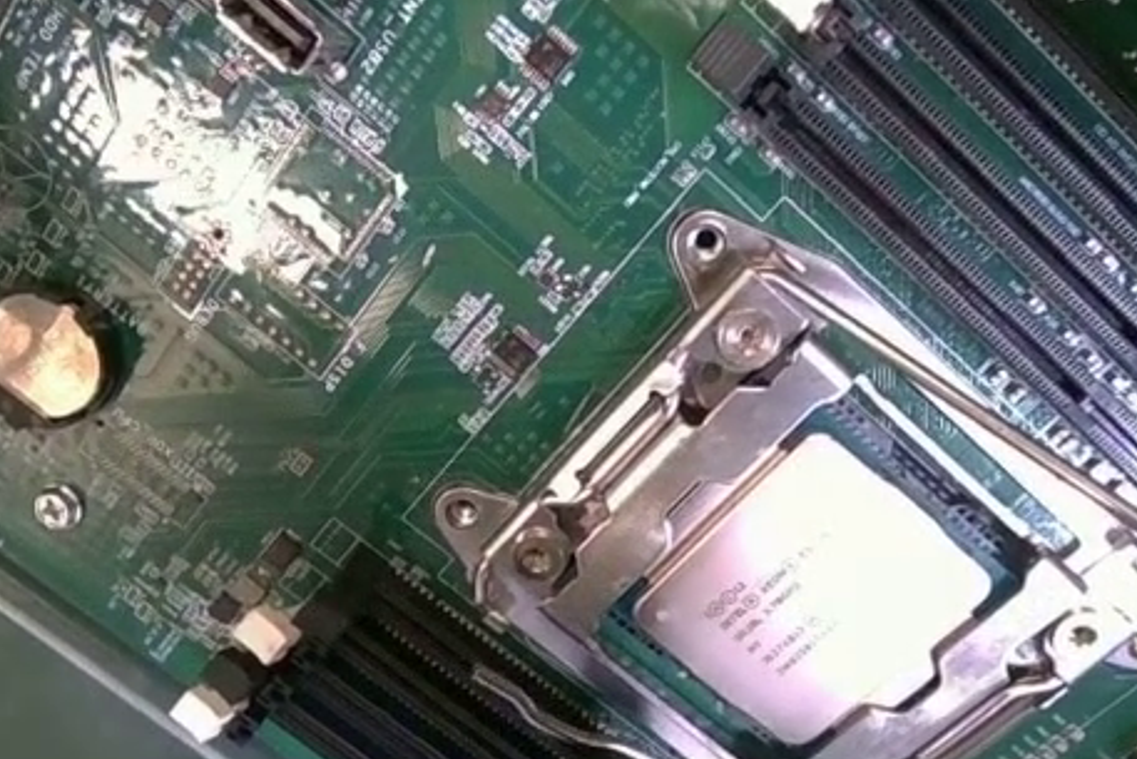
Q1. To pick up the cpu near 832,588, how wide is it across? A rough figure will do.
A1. 0.04 m

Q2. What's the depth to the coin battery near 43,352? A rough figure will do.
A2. 0.15 m

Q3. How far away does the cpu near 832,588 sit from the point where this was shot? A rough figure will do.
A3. 0.15 m

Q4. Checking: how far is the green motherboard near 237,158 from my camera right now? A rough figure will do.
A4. 0.14 m

